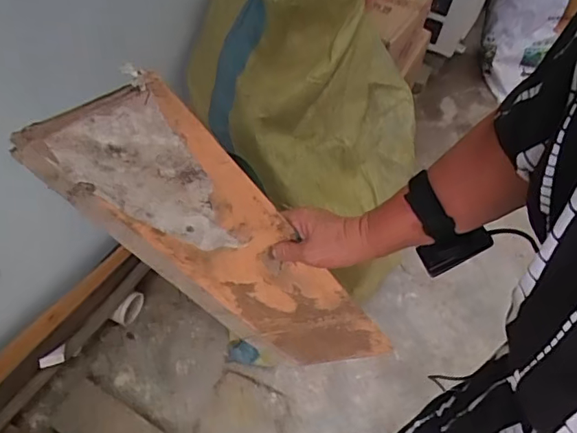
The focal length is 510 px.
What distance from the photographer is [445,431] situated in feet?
2.459

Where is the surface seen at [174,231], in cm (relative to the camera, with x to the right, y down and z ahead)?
(-12.4, 1.7, 55.4)

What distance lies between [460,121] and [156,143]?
70.89 inches

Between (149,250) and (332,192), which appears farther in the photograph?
(332,192)

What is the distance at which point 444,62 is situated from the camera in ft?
7.229

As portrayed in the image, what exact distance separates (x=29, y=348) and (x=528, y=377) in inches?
40.06

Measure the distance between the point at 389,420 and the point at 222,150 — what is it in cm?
96.1

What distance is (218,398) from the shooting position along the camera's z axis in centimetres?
120.4

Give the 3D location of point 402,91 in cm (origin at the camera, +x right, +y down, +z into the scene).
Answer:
(21.9, -24.1, 99.4)

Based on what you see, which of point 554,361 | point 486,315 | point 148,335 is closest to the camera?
point 554,361

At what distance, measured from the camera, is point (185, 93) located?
1155mm

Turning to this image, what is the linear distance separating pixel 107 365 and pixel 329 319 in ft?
2.476

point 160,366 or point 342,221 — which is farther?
point 160,366

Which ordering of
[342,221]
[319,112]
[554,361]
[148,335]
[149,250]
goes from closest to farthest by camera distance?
[554,361] → [342,221] → [149,250] → [319,112] → [148,335]

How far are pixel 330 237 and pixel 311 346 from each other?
29.9 centimetres

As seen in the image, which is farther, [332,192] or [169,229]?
[332,192]

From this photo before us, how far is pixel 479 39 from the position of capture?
2.233 meters

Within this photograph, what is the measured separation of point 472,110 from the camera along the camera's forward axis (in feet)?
6.902

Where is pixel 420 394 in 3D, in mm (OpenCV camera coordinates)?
(316, 425, 1242)

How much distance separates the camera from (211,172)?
476 mm

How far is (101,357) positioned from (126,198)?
85.6cm

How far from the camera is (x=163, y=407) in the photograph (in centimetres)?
116.7

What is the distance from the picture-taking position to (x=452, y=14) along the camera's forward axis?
2.051 m
